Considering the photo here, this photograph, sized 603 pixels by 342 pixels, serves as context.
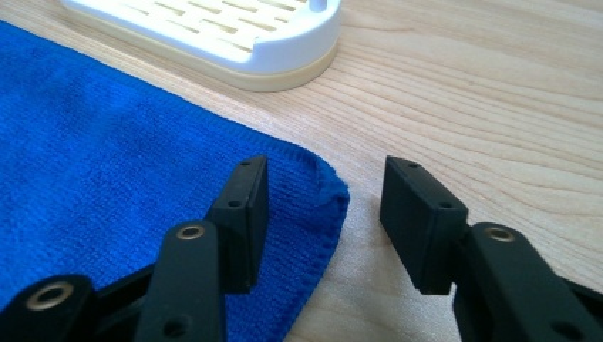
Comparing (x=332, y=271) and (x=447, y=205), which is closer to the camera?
(x=447, y=205)

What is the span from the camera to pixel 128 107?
13.7 centimetres

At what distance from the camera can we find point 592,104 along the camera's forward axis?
0.130m

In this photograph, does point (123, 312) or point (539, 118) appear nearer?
point (123, 312)

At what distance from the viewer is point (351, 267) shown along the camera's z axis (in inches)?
3.98

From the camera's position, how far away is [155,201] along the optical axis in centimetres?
11.4

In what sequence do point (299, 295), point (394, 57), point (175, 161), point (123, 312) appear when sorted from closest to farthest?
point (123, 312) < point (299, 295) < point (175, 161) < point (394, 57)

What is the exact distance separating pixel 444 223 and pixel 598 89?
0.126 meters

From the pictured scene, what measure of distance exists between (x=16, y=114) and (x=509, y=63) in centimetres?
22.8

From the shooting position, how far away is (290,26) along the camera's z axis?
121 mm

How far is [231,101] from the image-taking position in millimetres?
138

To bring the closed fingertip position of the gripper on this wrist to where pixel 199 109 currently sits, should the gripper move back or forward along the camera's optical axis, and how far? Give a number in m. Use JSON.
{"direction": "forward", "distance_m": 0.021}

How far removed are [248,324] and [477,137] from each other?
11.0 centimetres

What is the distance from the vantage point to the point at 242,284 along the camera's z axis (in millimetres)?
75

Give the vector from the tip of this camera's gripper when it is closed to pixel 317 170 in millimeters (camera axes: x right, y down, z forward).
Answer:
(-3, -9, -3)

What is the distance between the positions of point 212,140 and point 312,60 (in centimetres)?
5.4

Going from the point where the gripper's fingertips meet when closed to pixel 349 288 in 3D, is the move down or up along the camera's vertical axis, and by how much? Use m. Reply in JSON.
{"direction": "down", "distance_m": 0.029}

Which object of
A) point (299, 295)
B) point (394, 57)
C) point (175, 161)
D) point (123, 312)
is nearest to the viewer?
point (123, 312)

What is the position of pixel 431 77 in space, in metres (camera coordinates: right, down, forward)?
(0.060, -0.043, 0.141)

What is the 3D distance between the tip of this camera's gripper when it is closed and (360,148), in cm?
2.6

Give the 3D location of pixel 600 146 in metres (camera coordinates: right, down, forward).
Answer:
(0.118, -0.010, 0.120)

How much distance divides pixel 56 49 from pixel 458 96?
0.654ft

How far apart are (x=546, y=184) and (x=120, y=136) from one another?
0.169 m

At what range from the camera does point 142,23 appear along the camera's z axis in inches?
5.66

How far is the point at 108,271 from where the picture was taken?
9.9 centimetres

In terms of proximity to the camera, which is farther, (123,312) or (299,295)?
(299,295)

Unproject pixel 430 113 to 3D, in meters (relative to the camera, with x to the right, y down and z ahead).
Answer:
(0.055, -0.025, 0.131)
